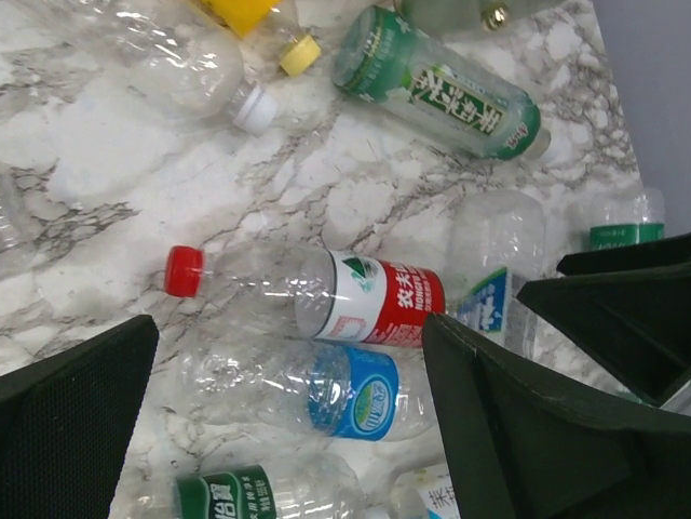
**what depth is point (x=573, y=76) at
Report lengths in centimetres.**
53.5 cm

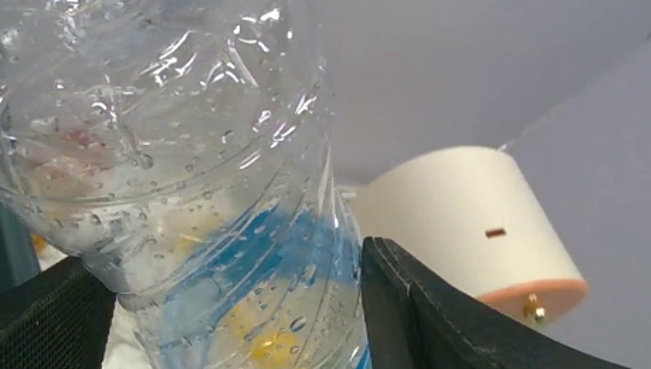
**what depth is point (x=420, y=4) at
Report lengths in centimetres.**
62.8 cm

